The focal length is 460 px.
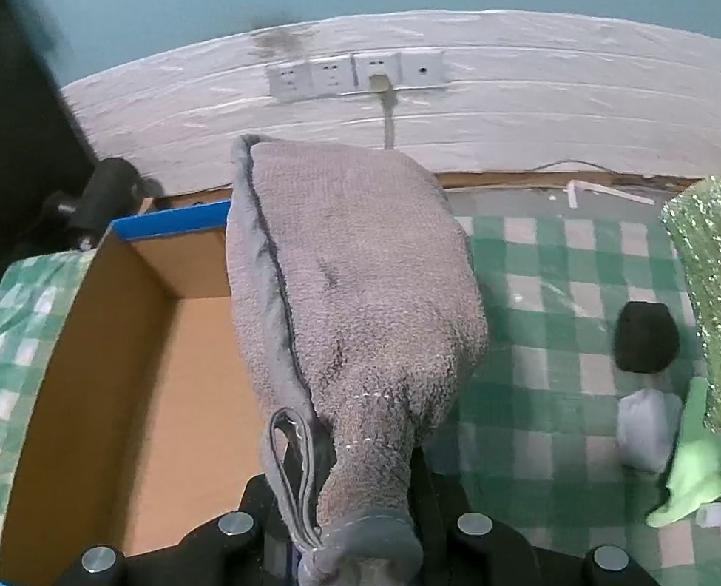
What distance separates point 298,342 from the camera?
11.1cm

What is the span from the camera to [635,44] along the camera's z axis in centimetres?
61.6

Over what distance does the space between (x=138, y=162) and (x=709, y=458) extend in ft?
3.683

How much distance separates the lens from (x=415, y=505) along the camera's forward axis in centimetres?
8.4

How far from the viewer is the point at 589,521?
0.246m

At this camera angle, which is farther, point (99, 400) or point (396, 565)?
point (99, 400)

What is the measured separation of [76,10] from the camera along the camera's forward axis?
62.8 centimetres

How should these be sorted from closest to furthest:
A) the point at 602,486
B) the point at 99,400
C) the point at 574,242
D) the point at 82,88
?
1. the point at 602,486
2. the point at 99,400
3. the point at 574,242
4. the point at 82,88

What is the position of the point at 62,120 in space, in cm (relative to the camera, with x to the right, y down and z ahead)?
(-64.8, -39.3, 79.6)

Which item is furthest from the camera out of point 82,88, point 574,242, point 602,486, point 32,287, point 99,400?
point 82,88

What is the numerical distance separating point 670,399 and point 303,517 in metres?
0.306

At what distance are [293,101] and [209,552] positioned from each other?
0.874 meters

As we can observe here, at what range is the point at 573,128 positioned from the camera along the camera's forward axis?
79.7cm

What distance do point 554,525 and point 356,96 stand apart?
30.68 inches

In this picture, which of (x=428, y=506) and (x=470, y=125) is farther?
(x=470, y=125)

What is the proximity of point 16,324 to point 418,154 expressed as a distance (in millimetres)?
785

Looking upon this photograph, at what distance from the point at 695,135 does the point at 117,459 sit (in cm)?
109.5

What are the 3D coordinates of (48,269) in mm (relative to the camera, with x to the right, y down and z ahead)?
(-369, -34, 450)

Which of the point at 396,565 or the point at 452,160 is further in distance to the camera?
the point at 452,160

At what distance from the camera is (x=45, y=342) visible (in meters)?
0.406

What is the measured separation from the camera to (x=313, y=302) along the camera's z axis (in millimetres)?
117

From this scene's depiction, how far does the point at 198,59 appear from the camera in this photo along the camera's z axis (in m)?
0.748

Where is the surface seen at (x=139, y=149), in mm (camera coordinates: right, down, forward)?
(-499, -333, 919)
